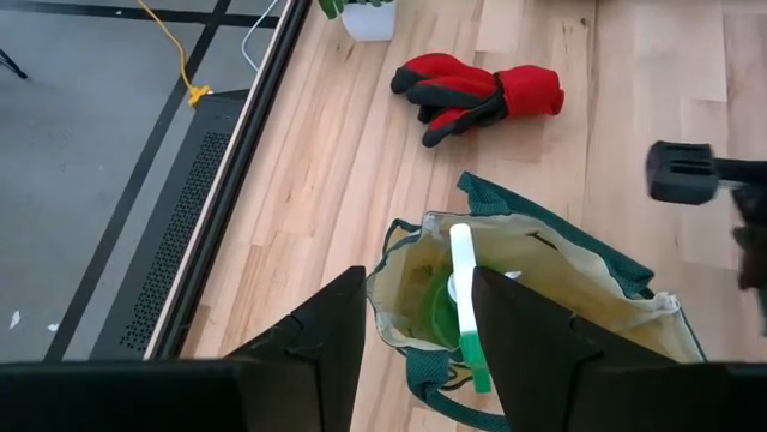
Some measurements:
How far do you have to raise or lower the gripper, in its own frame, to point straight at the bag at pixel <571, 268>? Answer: Move 2.2 inches down.
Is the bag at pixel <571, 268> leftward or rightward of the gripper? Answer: It's right for the bag at pixel <571, 268>.
